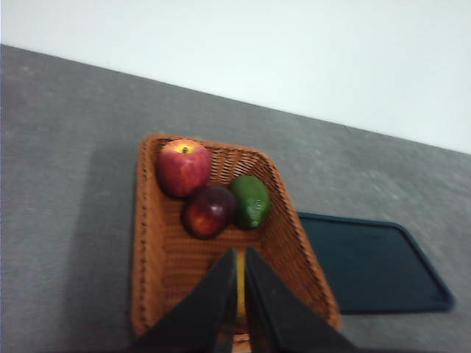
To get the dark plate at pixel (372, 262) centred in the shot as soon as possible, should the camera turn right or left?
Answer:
Right
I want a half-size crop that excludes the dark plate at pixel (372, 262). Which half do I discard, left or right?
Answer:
Right
